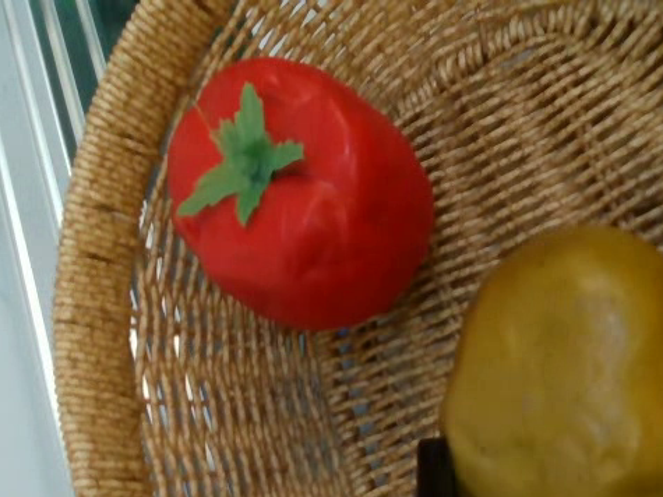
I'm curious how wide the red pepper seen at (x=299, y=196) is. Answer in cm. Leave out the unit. 7.7
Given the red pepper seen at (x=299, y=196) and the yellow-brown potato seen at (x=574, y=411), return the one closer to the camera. yellow-brown potato
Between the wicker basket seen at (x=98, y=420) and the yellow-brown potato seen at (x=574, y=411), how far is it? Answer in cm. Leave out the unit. 14.5
